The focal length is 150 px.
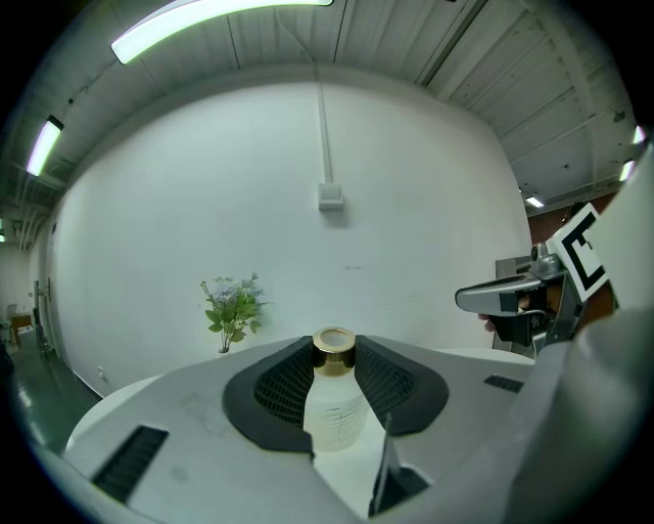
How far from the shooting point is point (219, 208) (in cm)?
48.7

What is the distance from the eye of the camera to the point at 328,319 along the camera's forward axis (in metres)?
0.510

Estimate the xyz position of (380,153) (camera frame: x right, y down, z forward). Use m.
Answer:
(0.233, -0.491, 0.598)

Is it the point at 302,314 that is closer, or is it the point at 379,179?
the point at 302,314

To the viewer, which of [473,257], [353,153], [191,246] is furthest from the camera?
[473,257]

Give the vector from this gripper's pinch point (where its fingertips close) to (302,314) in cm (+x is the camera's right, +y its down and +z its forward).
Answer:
(-9.6, 12.7, 39.0)

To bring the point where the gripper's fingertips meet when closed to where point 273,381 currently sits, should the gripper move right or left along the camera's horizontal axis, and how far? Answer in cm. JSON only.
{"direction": "left", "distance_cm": 3.5}

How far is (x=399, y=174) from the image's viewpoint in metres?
0.601

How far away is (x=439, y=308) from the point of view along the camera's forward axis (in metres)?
0.574

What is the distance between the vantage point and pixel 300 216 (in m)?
0.527

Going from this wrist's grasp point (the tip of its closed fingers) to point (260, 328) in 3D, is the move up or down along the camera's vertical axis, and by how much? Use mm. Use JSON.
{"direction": "down", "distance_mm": 174}

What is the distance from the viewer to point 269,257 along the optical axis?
1.642 ft

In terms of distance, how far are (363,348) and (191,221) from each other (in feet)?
2.284

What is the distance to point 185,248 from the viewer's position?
1.497 ft

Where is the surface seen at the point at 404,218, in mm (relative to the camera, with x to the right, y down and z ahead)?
(307, -175, 584)

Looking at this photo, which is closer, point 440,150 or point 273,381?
point 273,381

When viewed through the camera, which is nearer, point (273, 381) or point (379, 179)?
point (273, 381)

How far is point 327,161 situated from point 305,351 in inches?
25.55

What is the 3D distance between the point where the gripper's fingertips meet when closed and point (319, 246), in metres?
0.433

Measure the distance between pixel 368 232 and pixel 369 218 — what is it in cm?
5.7

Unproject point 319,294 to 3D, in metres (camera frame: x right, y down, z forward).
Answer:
(-0.033, 0.112, 0.514)

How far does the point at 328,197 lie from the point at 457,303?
1.538ft

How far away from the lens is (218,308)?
12.80 inches

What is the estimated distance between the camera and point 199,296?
0.452 metres

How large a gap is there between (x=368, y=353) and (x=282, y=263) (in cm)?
45.6

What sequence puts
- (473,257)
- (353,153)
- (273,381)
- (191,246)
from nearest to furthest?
1. (273,381)
2. (191,246)
3. (353,153)
4. (473,257)

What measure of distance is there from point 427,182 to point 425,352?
2.672 feet
